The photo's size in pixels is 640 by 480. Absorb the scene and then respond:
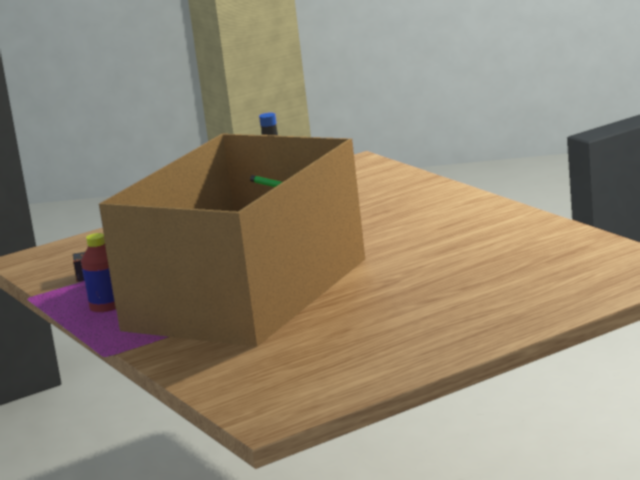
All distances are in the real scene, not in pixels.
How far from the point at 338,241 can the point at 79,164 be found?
283.2 centimetres

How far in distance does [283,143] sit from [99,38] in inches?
101.93

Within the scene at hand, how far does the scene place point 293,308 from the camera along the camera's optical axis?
8.366ft

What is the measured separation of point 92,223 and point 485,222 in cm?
248.9

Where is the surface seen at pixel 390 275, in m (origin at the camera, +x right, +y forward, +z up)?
(0.119, 2.680, -0.060)

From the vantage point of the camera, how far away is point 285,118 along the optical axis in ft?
17.138

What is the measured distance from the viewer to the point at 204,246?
7.992 feet

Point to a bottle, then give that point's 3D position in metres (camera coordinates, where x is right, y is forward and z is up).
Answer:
(97,275), at (-0.371, 2.645, -0.059)

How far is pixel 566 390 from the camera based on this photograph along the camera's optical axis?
3.599 m

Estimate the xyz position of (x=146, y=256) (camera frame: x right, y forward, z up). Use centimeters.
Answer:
(-27.3, 249.7, -2.6)

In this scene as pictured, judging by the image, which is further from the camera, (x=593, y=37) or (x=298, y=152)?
(x=593, y=37)

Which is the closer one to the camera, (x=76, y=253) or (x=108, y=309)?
(x=108, y=309)

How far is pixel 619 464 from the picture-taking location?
10.659 ft

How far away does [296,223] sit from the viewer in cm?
254.1

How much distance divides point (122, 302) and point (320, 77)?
2761 mm

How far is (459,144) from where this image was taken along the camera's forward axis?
5.279 metres

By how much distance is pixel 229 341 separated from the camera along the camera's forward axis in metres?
2.479

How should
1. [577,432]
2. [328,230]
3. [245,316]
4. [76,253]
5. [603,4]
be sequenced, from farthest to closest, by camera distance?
1. [603,4]
2. [577,432]
3. [76,253]
4. [328,230]
5. [245,316]
